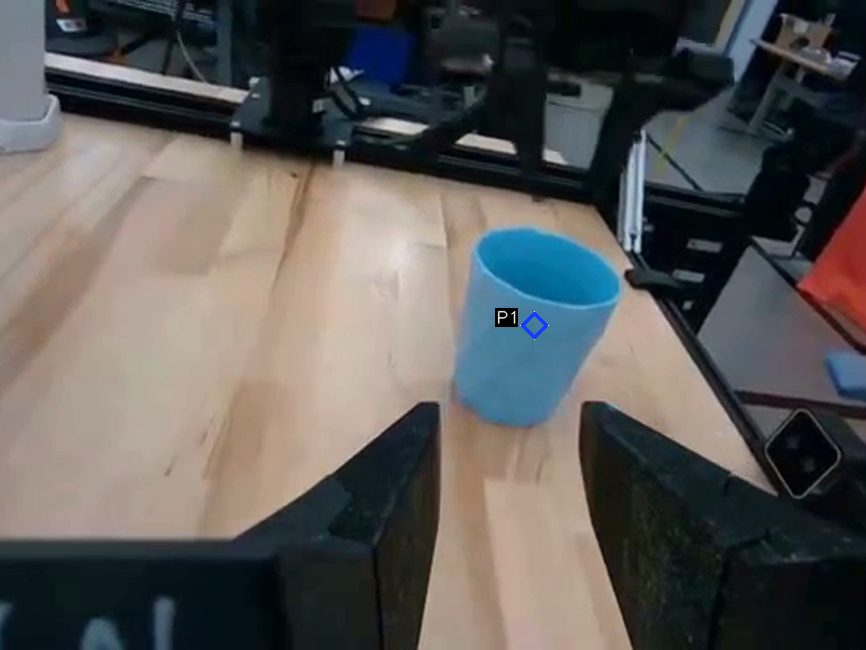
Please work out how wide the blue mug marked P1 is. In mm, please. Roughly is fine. 77 millimetres.
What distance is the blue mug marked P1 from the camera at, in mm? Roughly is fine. 312 millimetres.
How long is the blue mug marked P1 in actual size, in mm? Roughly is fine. 123 millimetres.
